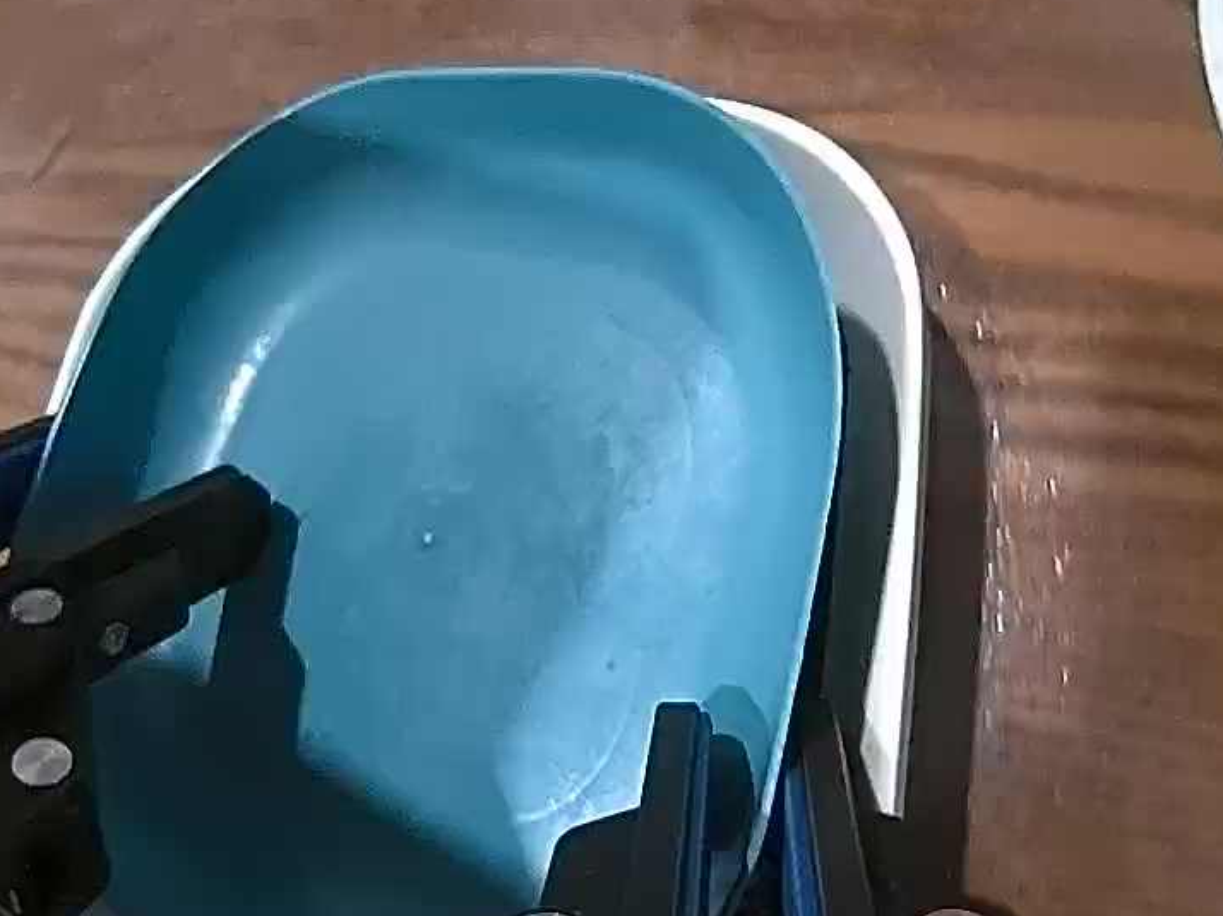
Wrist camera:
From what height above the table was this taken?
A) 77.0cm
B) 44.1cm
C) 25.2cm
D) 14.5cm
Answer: D
